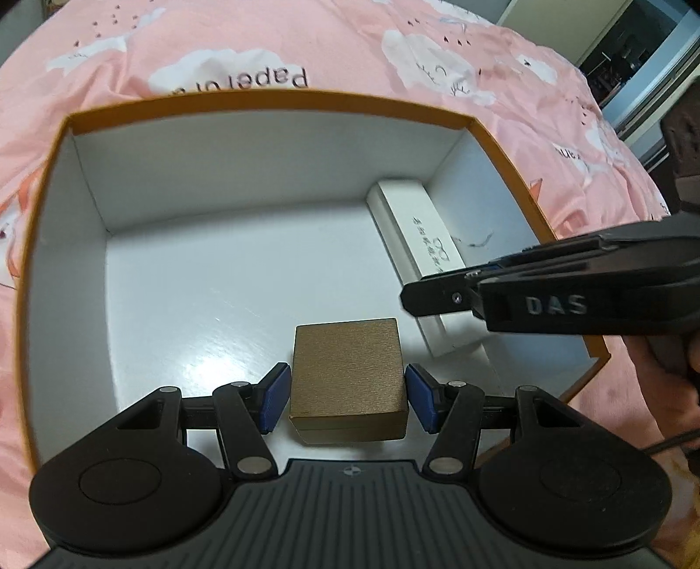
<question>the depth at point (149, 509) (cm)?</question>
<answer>It's 4.0 centimetres away.</answer>
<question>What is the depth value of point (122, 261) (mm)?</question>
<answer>Point (122, 261) sits about 194 millimetres away.</answer>
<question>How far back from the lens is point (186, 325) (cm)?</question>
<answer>I'd say 19.8 centimetres.</answer>
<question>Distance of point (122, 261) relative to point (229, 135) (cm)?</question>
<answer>About 11.9 centimetres.</answer>
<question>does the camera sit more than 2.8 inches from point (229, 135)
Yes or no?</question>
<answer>Yes</answer>
